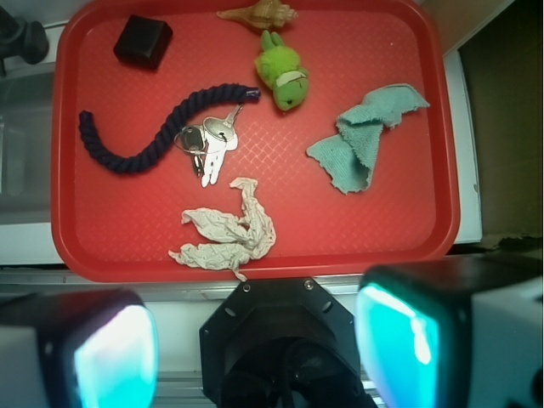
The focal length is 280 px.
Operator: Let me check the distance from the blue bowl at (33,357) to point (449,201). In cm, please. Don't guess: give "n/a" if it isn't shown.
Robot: n/a
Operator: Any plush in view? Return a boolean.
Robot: True
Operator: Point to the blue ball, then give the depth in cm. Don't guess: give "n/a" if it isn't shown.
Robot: n/a
